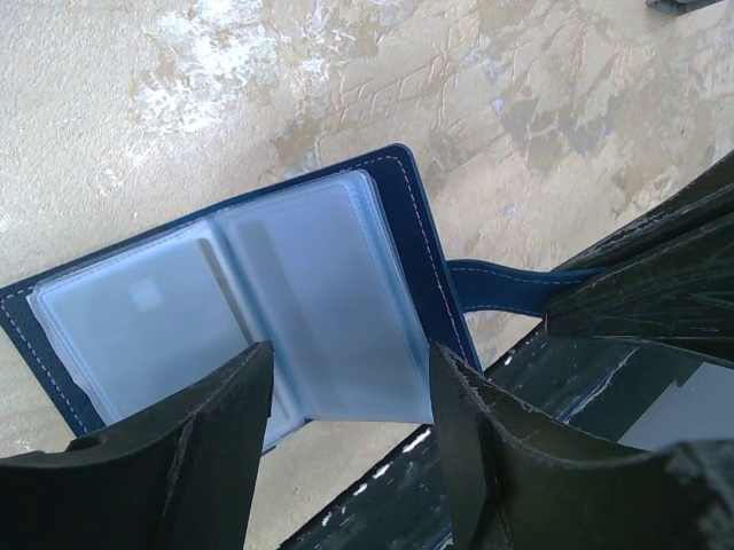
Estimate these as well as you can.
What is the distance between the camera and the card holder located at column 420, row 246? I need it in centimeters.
About 13.9 centimeters
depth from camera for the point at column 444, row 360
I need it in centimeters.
About 12.3 centimeters
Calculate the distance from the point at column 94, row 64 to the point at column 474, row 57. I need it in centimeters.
About 16.1 centimeters
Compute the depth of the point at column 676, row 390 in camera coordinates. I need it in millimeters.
About 326 millimeters
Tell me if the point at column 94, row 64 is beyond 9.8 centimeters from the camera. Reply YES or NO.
YES
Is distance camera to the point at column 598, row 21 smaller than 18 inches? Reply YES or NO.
YES
